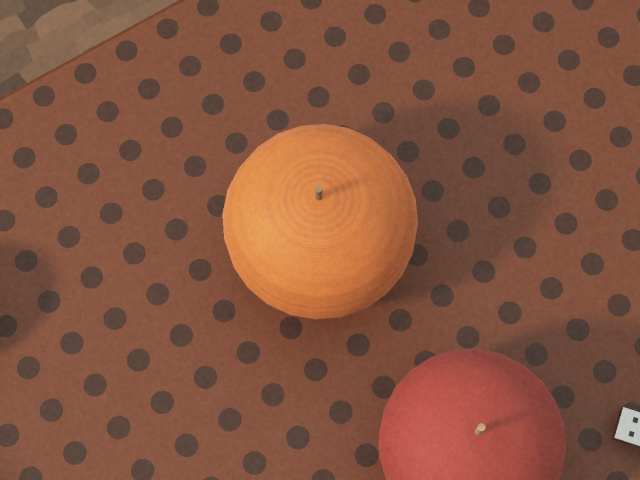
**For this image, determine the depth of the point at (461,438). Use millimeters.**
The point at (461,438) sits about 499 mm away.

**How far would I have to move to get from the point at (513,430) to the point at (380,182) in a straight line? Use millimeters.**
I get 95 mm.

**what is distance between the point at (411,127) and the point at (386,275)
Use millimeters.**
Roughly 83 mm.

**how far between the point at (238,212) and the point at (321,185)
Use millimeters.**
It's about 32 mm.

